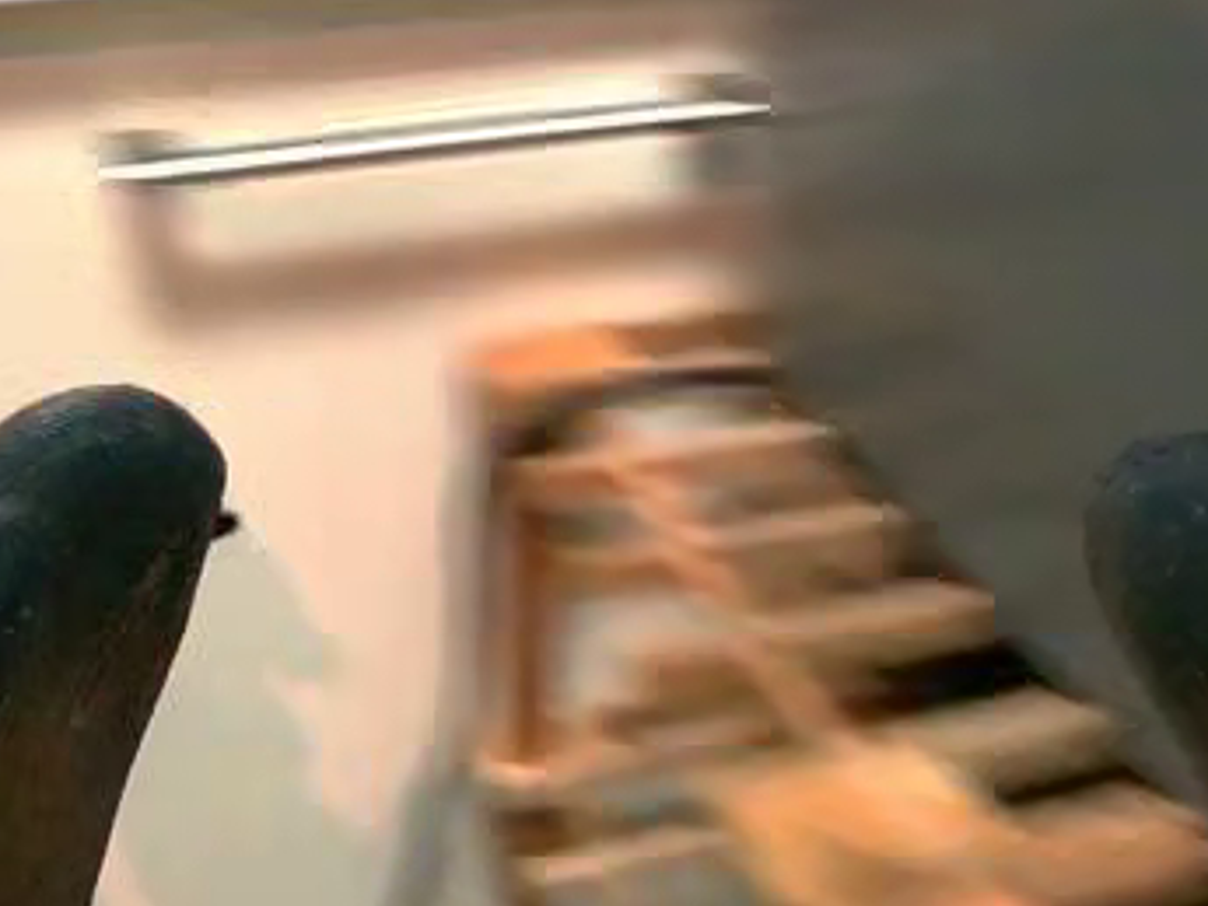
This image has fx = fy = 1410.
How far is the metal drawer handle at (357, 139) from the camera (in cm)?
44.7
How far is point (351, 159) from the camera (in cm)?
44.2
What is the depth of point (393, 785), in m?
0.582
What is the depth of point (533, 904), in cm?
52.3
